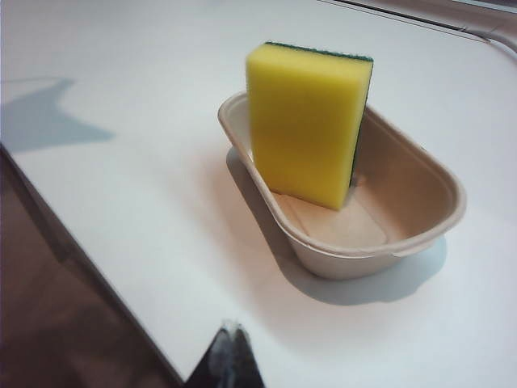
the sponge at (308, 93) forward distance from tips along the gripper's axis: 14.7 cm
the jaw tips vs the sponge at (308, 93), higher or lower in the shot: lower
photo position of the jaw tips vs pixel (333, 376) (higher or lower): higher
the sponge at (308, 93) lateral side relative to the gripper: right
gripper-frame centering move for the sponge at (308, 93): right by 3.2 cm / up by 2.1 cm
